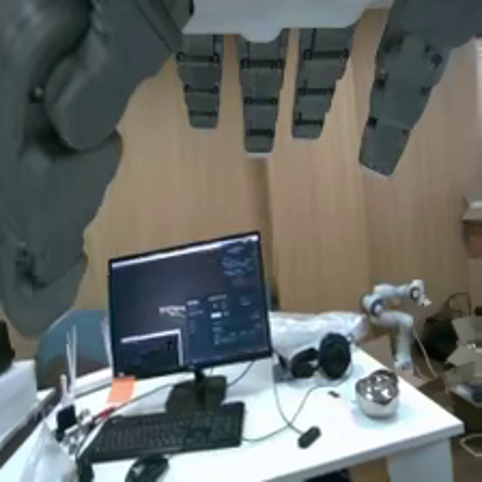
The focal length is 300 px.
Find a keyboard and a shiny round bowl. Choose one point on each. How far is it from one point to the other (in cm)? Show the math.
Keyboard: at (138, 435), depth ≈ 84.7 cm
Shiny round bowl: at (377, 394), depth ≈ 78.1 cm
Gap in the image plane ≈ 67.1 cm
Depth gap = 84.7 - 78.1 = 6.6 cm
Straight-line distance = √(gap in the image plane² + depth gap²) = √(67.1² + 6.6²) = 67.4 cm
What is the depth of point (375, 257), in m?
2.95
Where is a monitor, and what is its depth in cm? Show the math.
Location: (196, 306)
Edges: (111, 319), (265, 303)
Size in pixels = √((265 - 111)² + (319 - 303)²) = 155 px
Physical size ≈ 54.0 cm
Depth = focal length · physical size / size in pixels = 300 · 54.0 / 155 = 104.5 cm
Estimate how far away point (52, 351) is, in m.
2.01
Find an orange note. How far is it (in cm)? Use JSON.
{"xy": [123, 388], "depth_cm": 98.5}
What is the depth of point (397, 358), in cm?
252.1
